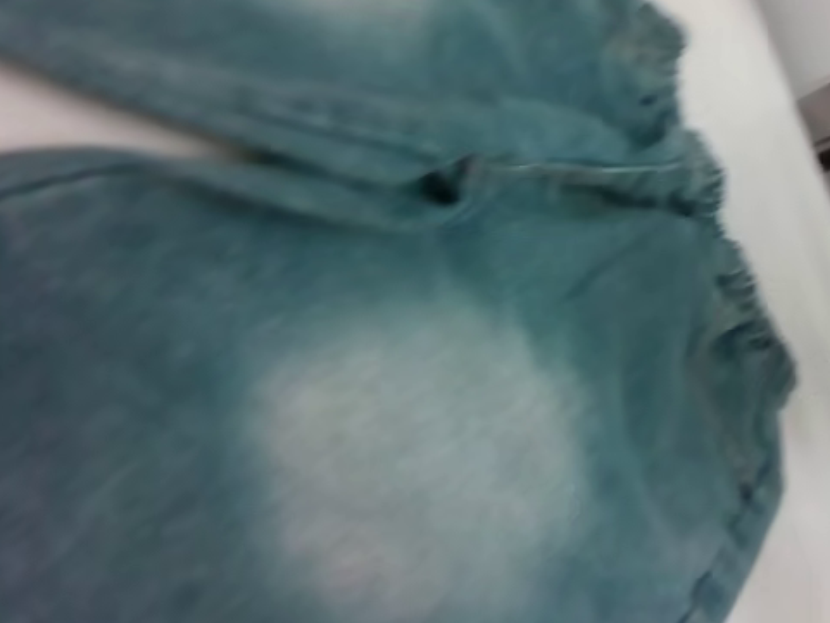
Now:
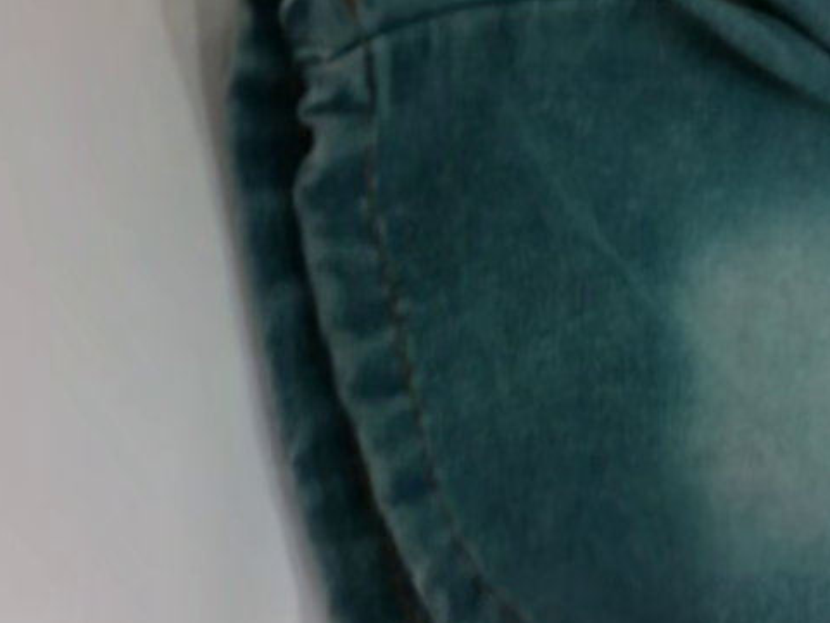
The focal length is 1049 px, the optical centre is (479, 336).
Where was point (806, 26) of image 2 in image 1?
[319, 165]
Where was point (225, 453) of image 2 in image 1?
out of view
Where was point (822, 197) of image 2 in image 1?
[389, 302]
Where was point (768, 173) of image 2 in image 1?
[325, 293]
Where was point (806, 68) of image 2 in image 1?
[328, 199]
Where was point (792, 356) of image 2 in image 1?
[390, 446]
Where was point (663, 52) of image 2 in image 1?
[180, 213]
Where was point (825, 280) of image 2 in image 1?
[410, 372]
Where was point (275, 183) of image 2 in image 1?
out of view
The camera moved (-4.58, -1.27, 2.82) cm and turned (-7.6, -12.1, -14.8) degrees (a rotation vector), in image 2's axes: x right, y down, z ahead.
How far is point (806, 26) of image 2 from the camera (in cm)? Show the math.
Same point in image 1: (319, 165)
Lens distortion: small
Without the rotation = (319, 165) rotated by (7.6, 12.1, 14.8) degrees = (607, 13)
Disparity in x = 607 − 806 = -199 px
Pixels from centre = 607 − 479 = 128 px
Depth = (focal length × move right − pixels from centre × move ahead) / disparity = (1049 × (-4.58) − 128 × 2.82) / (-199) = (-4804.42 − 360.96) / (-199) = -5165.38 / (-199) = 26.0 cm
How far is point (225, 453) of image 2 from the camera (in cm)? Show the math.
Same point in image 1: out of view, so can't triangulate
Depth ≈ 15.3 cm
